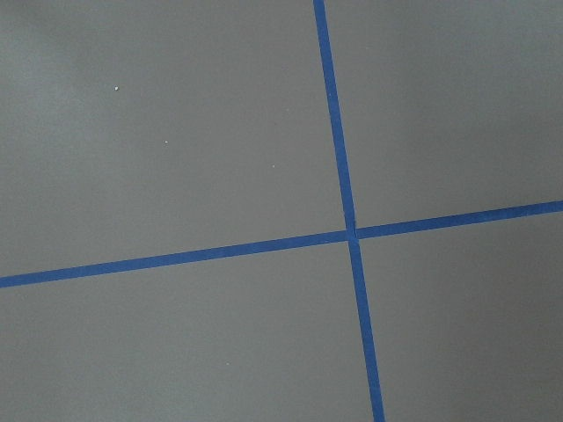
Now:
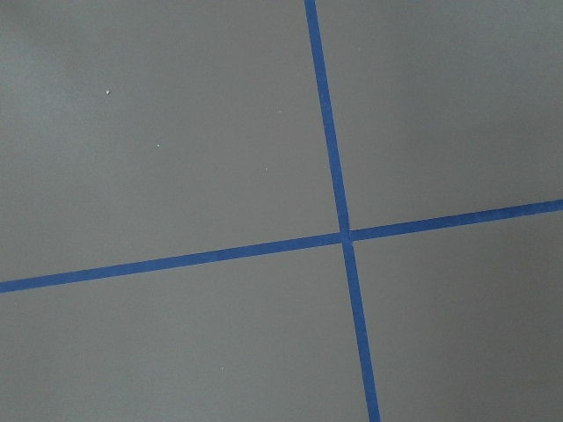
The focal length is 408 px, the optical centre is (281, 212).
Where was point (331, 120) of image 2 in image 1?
[338, 119]
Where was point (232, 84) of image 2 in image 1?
[240, 82]
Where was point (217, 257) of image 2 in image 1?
[223, 253]
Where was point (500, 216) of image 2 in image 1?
[506, 216]
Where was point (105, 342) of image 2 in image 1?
[109, 337]
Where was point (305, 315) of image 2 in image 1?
[311, 312]
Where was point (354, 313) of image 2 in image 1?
[360, 311]
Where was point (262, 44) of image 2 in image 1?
[271, 42]
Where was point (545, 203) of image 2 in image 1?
[551, 203]
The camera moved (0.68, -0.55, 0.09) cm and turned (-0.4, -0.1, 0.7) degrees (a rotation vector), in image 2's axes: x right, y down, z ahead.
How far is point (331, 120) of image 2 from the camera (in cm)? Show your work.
In image 1: (338, 119)
Lens distortion: small
With the camera's turn undone = (338, 119) rotated by (0.4, 0.1, -0.7) degrees = (338, 115)
Parallax in x = 338 - 331 = 7 px, too small to triangulate
Depth ≈ 39.7 cm
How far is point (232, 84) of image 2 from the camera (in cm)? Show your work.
In image 1: (240, 82)
Lens distortion: small
With the camera's turn undone = (240, 82) rotated by (0.4, 0.1, -0.7) degrees = (239, 79)
Parallax in x = 239 - 232 = 7 px, too small to triangulate
Depth ≈ 40.4 cm
